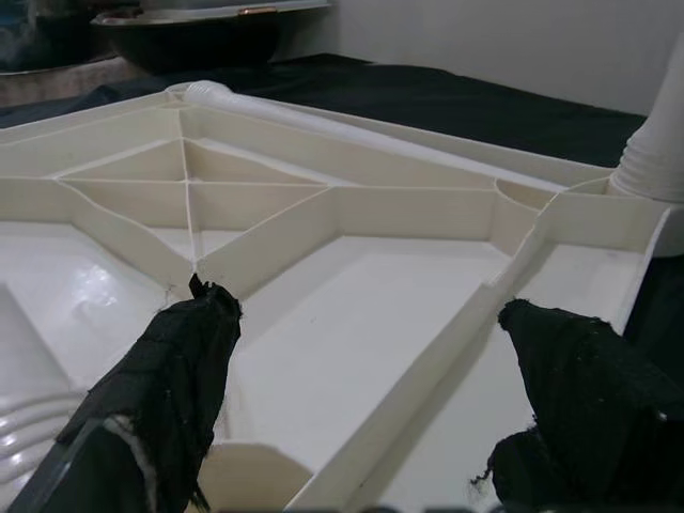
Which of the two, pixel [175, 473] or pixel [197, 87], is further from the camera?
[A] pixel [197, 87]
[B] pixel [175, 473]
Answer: [A] pixel [197, 87]
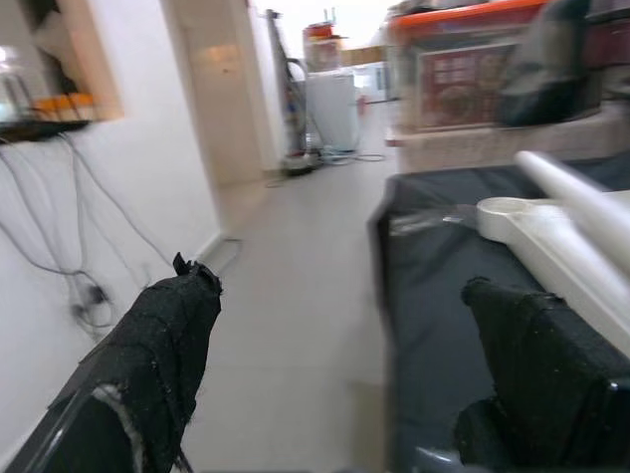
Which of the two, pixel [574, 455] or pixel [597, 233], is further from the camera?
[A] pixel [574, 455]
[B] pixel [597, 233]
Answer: [B] pixel [597, 233]
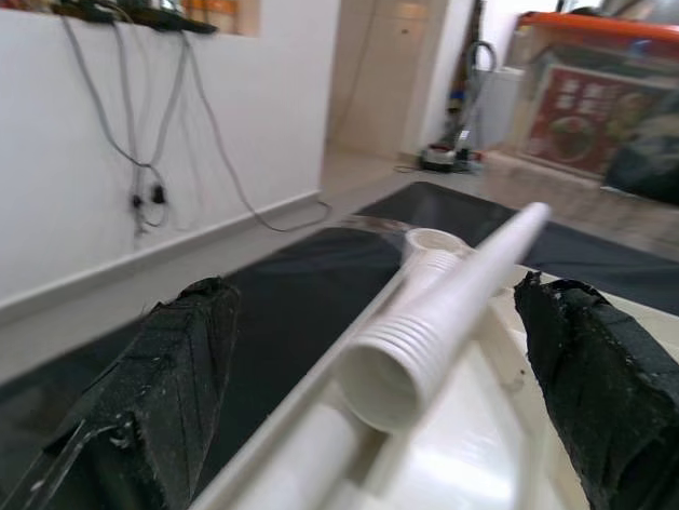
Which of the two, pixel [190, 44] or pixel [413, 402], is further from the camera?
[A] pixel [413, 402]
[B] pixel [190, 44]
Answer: [B] pixel [190, 44]
